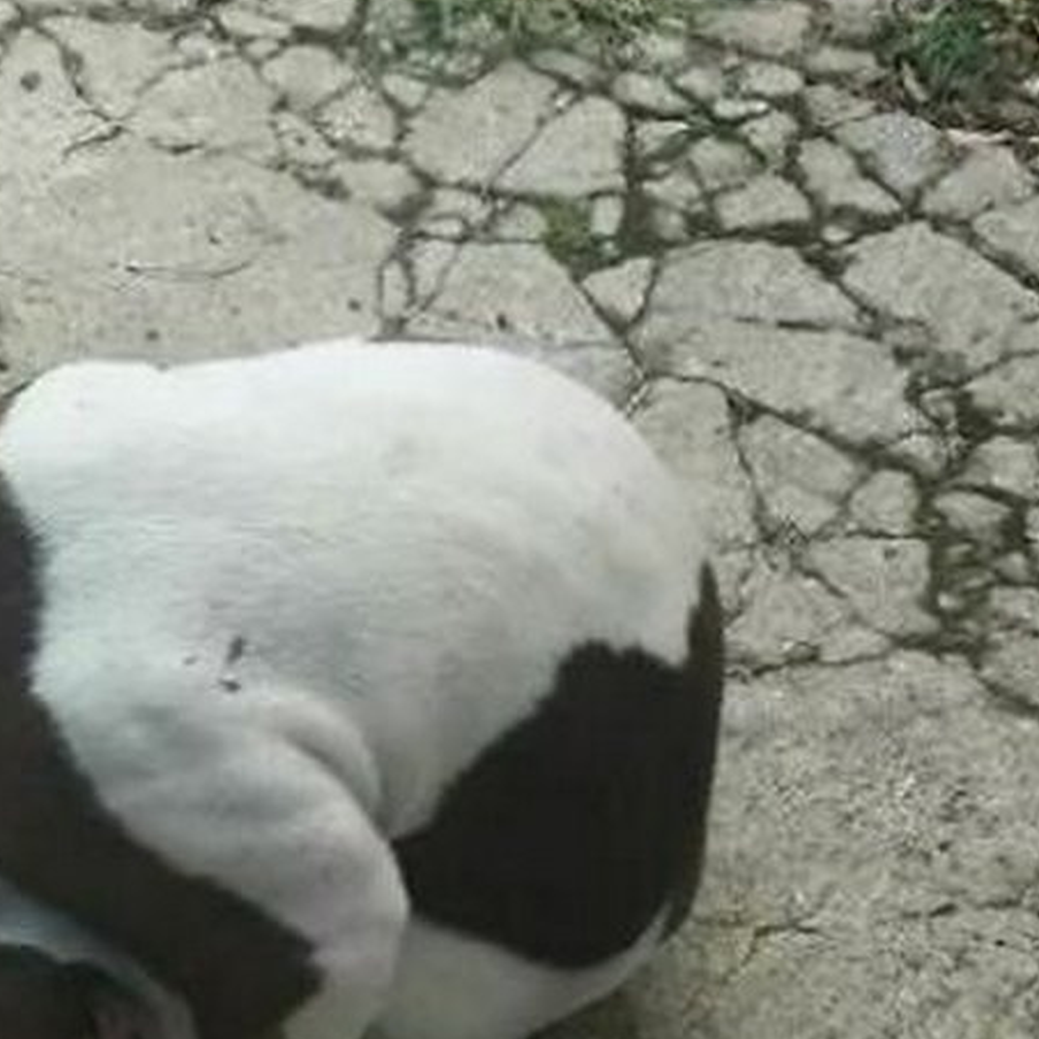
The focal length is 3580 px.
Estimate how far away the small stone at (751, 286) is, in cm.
335.2
